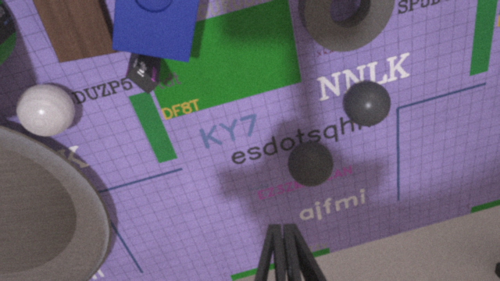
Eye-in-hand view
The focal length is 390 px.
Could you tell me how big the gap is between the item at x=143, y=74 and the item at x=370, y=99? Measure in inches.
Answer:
6.3 inches
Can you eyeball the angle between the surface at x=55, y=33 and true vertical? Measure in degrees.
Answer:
90 deg
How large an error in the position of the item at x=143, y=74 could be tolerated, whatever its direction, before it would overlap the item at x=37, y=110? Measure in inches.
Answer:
2.4 inches
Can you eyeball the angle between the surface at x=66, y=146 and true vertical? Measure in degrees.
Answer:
90 deg
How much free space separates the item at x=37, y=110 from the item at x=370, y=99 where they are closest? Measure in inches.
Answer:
8.8 inches
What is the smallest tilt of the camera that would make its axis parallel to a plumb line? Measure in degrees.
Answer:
35 deg
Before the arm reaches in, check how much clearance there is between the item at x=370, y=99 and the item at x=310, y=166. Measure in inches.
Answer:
1.3 inches
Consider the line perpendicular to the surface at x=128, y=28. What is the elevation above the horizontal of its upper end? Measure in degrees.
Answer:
90 deg
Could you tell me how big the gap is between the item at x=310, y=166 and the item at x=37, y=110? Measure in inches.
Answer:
7.4 inches
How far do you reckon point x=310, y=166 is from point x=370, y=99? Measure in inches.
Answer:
3.0 inches
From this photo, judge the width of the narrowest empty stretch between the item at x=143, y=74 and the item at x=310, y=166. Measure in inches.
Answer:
5.7 inches
